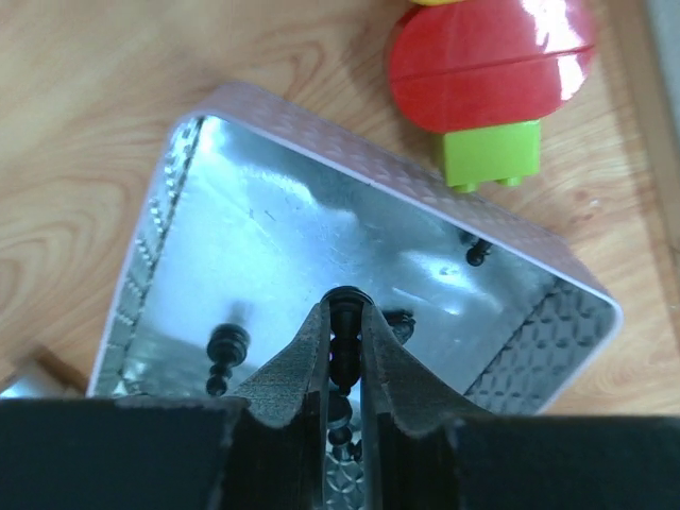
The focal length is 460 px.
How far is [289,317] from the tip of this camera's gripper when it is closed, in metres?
0.079

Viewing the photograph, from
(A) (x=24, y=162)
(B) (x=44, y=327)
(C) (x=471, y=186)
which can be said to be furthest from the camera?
(B) (x=44, y=327)

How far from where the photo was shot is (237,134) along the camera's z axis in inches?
7.14

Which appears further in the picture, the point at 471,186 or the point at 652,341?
the point at 652,341

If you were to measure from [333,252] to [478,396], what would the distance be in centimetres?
10.9

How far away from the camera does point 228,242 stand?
0.665ft

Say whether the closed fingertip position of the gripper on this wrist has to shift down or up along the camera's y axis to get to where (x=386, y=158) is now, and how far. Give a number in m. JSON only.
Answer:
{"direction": "up", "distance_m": 0.055}

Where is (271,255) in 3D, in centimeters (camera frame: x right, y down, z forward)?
(-3.0, 0.0, 20.6)

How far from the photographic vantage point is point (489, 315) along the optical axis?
0.723 ft

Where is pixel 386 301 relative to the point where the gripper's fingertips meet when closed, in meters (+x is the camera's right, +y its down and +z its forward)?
(0.020, 0.003, 0.069)

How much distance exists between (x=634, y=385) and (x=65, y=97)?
0.307 m

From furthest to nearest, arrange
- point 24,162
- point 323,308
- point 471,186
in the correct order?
point 24,162 → point 471,186 → point 323,308

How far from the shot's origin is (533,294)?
21.4 cm

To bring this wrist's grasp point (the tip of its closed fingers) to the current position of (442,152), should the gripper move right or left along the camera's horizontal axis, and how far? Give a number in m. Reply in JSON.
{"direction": "right", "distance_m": 0.033}

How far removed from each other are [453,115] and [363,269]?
84 millimetres

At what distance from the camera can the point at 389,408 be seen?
0.229ft

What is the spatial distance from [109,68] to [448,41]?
12.4 cm

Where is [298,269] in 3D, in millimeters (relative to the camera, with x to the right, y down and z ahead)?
(-19, 7, 209)

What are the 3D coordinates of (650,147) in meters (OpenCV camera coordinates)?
(0.124, -0.043, 0.178)

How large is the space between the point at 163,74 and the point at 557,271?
0.160 m

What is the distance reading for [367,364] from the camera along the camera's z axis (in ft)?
0.313

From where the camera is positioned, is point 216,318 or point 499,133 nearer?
point 499,133

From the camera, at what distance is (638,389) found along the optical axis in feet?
0.815

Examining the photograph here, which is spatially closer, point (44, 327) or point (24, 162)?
point (24, 162)

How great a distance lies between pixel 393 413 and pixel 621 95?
0.172 m

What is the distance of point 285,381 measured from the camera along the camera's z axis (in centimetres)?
8.4

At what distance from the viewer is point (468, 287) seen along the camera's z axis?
0.213 meters
